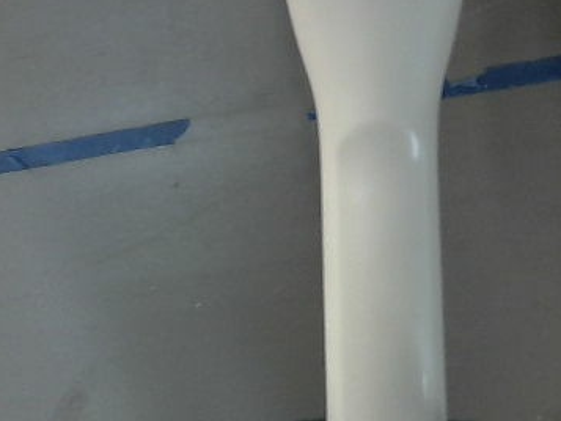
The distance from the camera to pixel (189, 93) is 32.0 cm.
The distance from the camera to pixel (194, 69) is 31.5 cm.
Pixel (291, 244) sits 34.4 cm from the camera.
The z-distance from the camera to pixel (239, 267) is 35.3 cm.
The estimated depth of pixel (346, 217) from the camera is 14.1 cm.
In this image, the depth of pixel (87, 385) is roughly 39.6 cm.
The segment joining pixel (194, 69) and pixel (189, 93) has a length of 1.1 cm.
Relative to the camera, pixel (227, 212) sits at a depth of 34.2 cm.
